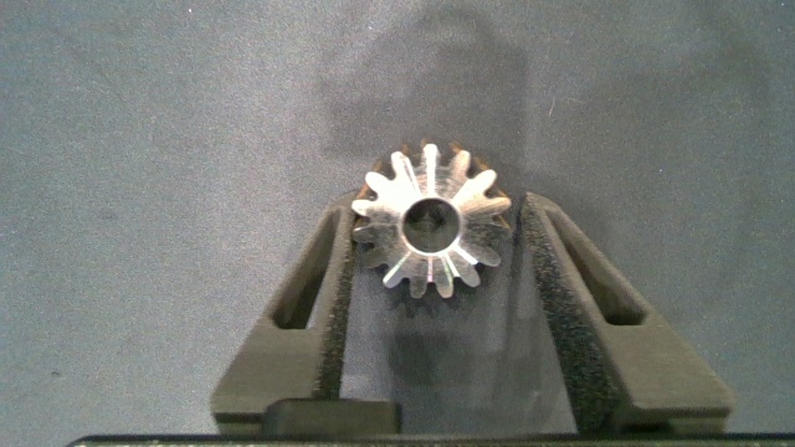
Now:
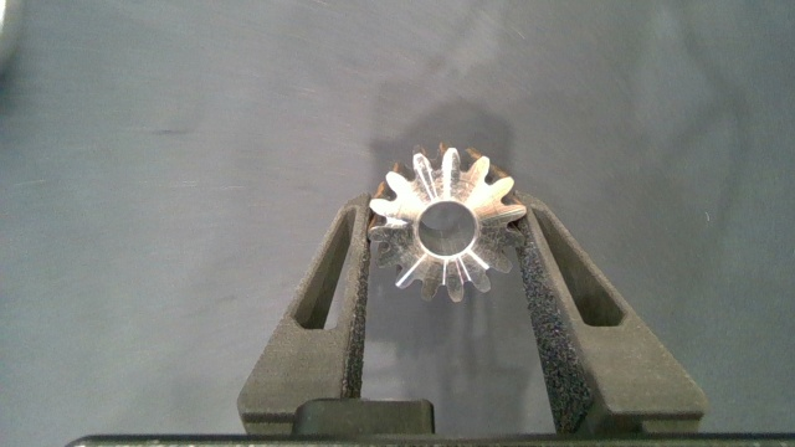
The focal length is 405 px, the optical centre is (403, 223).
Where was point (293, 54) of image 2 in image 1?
[43, 30]
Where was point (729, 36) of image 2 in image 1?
out of view
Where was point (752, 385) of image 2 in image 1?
[735, 371]
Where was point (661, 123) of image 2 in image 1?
[577, 52]
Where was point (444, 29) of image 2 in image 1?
out of view
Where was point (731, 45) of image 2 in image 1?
out of view
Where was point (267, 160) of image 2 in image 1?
[58, 187]
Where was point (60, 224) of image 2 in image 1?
out of view
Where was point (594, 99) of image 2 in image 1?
[478, 33]
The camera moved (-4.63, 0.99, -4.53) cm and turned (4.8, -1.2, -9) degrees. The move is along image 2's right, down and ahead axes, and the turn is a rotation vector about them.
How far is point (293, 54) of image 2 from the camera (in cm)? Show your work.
Same point in image 1: (43, 30)
Lens distortion: small
Corrected for the turn = (43, 30) rotated by (-4.8, 1.2, 9) degrees = (102, 23)
Parallax in x = 102 − 293 = -191 px
Pixels from centre = 102 − 403 = -301 px
Depth = (focal length × move right − pixels from centre × move ahead) ÷ parallax = (405 × (-4.63) − (-301) × (-4.53)) ÷ (-191) = (-1875.15 − 1363.53) ÷ (-191) = -3238.68 ÷ (-191) = 17.0 cm
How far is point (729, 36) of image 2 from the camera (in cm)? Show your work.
Same point in image 1: out of view, so can't triangulate
Estimated depth ≈ 15.5 cm
